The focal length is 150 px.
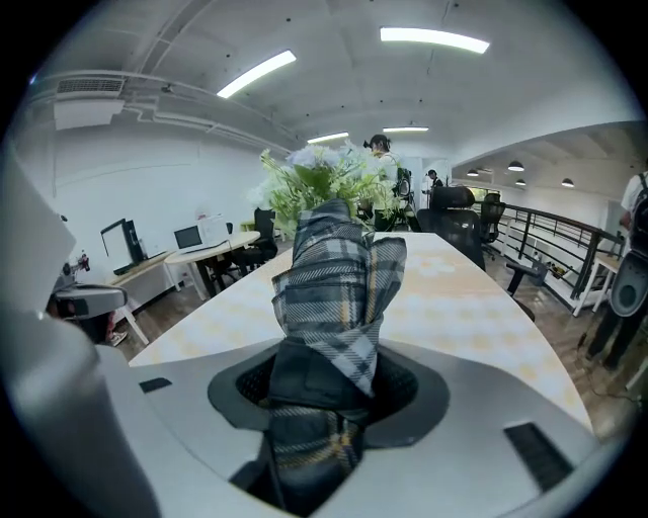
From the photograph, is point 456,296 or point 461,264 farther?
point 461,264

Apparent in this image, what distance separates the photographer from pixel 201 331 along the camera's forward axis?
0.963ft

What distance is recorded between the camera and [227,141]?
9.756 ft

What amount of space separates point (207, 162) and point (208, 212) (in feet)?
3.988

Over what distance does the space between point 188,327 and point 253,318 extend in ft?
0.621

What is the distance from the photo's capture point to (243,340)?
0.276m

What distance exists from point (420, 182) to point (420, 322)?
22.377 feet

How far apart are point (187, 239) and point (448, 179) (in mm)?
7565

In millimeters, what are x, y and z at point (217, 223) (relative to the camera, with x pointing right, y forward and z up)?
(-1043, 1273, 375)

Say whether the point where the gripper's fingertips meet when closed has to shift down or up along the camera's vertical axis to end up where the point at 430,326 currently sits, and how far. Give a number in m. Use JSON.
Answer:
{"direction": "down", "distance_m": 0.078}

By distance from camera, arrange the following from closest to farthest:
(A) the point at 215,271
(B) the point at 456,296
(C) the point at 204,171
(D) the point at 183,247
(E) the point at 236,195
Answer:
1. (B) the point at 456,296
2. (D) the point at 183,247
3. (A) the point at 215,271
4. (C) the point at 204,171
5. (E) the point at 236,195

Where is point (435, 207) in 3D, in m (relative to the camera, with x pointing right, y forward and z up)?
(0.877, 1.016, 0.428)

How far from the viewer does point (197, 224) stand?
3.652 feet

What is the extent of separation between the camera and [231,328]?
1.009 ft

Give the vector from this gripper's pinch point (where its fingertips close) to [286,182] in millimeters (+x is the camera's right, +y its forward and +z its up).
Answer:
(-57, 125, 184)

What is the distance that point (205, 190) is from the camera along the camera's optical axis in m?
2.721

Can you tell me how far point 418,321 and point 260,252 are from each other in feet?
6.851

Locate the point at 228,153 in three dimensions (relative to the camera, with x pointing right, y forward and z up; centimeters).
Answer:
(-253.2, 310.0, 284.8)

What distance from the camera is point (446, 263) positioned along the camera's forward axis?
1.601ft

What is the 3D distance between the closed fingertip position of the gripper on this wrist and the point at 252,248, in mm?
2226

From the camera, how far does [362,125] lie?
176.47 inches

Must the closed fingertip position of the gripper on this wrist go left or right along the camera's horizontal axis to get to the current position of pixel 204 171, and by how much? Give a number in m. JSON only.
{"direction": "left", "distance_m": 2.717}

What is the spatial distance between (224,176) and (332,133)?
448.0cm

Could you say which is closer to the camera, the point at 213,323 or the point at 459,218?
the point at 213,323

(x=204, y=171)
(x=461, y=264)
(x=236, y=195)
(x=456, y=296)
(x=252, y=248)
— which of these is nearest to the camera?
(x=456, y=296)

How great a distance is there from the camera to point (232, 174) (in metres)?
3.350

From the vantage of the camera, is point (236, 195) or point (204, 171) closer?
point (204, 171)
